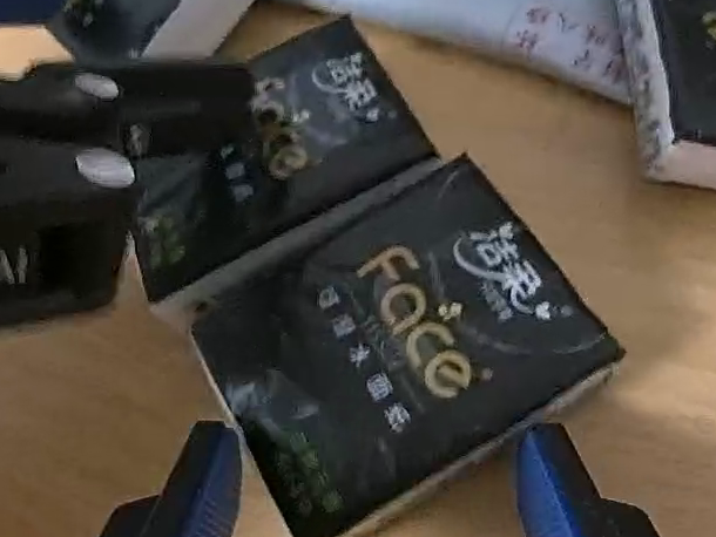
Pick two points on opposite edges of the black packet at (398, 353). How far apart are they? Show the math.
Physical size ≈ 4.6 cm
Endpoints: (327, 241), (470, 464)
Size in the image = sqrt((470 - 327)^2 + (464 - 241)^2) = 265 px
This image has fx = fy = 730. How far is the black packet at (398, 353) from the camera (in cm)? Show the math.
Distance = focal length * physical size / size in the image = 730 * 4.6 / 265 = 12.7 cm
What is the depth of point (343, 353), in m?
0.121
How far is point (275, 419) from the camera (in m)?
0.119
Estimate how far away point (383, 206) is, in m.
0.132
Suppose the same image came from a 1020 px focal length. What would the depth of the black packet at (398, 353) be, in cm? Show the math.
Distance = focal length * physical size / size in the image = 1020 * 4.6 / 265 = 17.7 cm
